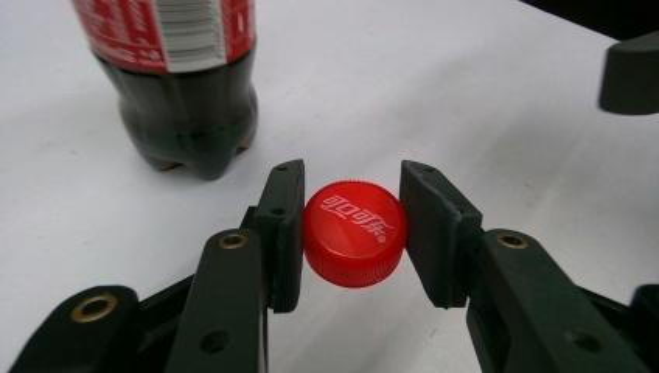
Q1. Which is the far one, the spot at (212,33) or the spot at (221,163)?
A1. spot at (221,163)

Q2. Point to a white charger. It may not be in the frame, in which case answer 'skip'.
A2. skip

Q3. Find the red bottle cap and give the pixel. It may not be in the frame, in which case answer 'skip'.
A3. (355,232)

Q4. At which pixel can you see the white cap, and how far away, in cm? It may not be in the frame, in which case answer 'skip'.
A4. skip

